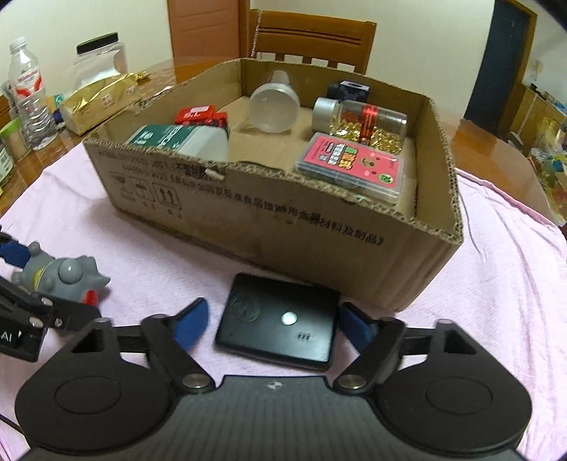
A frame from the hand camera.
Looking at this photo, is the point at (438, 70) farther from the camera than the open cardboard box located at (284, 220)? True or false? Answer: True.
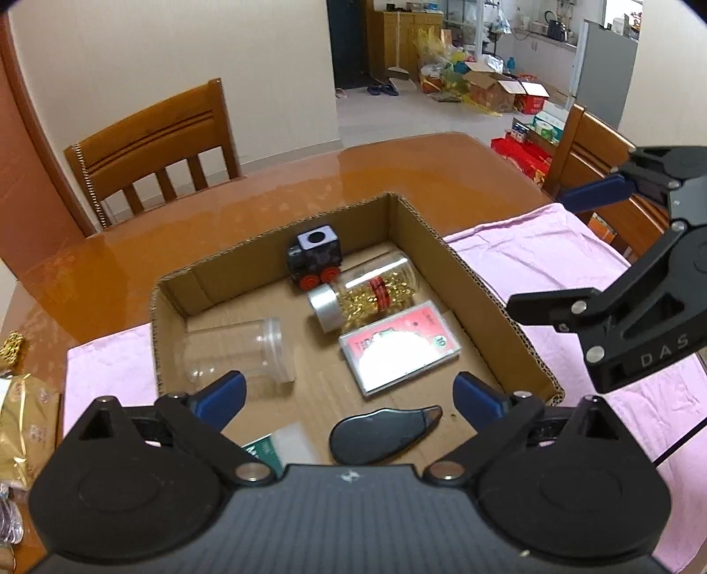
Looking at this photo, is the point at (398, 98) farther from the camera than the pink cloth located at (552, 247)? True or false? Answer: True.
